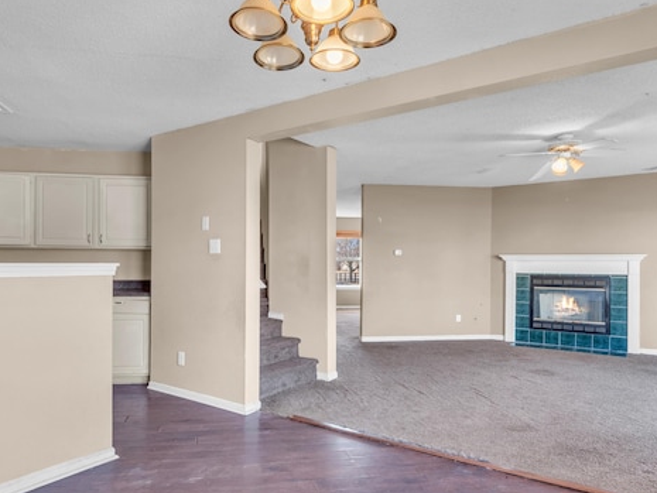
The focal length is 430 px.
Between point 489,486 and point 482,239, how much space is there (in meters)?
5.46

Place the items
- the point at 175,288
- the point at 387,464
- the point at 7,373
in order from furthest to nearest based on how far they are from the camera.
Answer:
the point at 175,288 → the point at 387,464 → the point at 7,373

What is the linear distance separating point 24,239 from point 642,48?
195 inches

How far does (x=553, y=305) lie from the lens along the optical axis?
6690 mm

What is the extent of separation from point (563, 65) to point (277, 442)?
2703 millimetres

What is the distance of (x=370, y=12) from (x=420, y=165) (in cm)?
437

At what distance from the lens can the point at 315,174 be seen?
15.4ft

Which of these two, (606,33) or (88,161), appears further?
(88,161)

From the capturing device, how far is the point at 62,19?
2.10 metres

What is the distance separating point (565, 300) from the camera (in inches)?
261

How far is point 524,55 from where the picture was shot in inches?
96.7

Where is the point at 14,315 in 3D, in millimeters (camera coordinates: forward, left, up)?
(2047, 1588, -351)

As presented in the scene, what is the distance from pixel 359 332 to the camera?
7521mm

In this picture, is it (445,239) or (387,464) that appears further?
(445,239)

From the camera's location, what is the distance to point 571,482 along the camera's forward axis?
2366 millimetres

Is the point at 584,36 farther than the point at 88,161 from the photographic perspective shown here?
No

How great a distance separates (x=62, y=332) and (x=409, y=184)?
18.8 feet

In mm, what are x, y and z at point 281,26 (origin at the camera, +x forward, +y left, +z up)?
(1540, 167, 753)

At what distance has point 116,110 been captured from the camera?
3356mm

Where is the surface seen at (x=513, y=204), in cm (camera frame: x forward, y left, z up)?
(717, -287, 64)

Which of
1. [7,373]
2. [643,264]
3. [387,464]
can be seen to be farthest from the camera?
[643,264]

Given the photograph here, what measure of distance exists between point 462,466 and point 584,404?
1889 mm

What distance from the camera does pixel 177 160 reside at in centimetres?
386
